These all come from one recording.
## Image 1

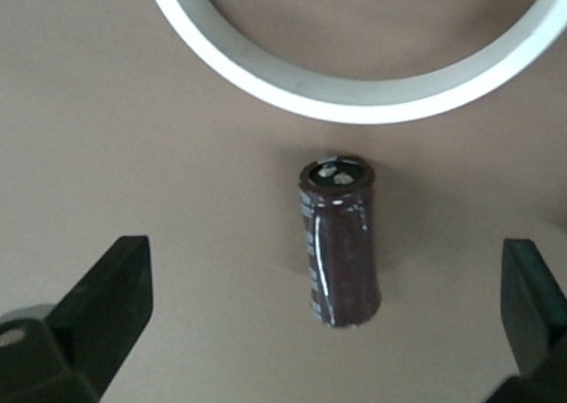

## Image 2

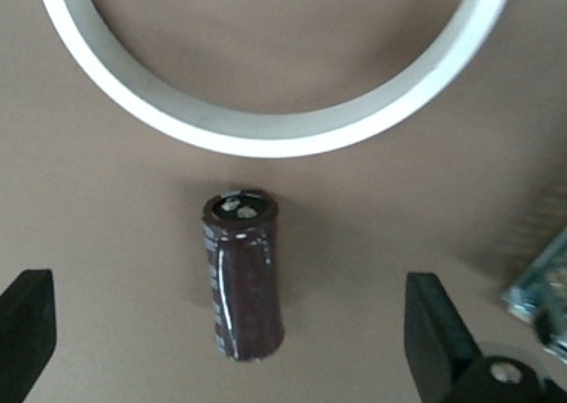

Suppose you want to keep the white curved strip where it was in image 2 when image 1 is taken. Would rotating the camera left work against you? yes
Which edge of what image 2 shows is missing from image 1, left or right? right
